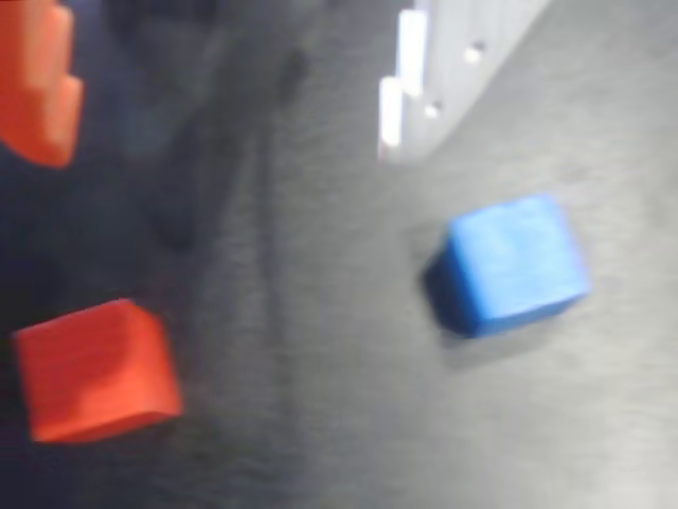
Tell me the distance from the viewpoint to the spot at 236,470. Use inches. 8.3 in.
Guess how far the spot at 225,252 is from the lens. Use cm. It's 23.3 cm away.
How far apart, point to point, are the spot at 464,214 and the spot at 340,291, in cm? approx 5.0 cm
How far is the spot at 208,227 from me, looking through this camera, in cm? The spot at 208,227 sits about 23.6 cm away.
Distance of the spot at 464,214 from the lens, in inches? Roughly 9.3 in.
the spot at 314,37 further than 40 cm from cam no
